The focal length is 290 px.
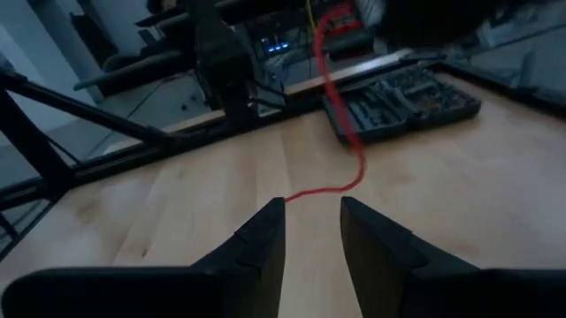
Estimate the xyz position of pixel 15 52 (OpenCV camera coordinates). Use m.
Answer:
(-3.494, -1.390, 3.675)

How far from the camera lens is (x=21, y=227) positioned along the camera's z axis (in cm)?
46.1

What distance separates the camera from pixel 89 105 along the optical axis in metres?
0.485

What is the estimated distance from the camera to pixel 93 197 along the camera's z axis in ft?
1.564

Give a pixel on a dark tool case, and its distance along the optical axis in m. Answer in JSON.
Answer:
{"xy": [399, 101], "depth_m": 0.400}

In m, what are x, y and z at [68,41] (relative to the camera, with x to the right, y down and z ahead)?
(-3.268, -1.777, 4.265)

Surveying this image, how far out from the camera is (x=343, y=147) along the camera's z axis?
0.382 meters

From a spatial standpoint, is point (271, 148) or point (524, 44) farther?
point (524, 44)

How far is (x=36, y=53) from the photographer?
3900 mm

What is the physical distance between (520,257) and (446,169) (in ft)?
0.364

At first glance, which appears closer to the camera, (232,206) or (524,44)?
(232,206)

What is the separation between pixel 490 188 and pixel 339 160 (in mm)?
160

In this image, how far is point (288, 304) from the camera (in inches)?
8.63

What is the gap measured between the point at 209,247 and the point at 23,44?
5.117m

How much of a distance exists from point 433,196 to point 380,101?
20.6cm

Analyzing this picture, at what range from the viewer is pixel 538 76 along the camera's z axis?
1.130 feet

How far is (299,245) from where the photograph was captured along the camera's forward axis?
26.5cm

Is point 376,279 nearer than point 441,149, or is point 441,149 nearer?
point 376,279

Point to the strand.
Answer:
(332, 95)

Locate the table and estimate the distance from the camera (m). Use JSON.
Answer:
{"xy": [311, 221], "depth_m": 0.287}
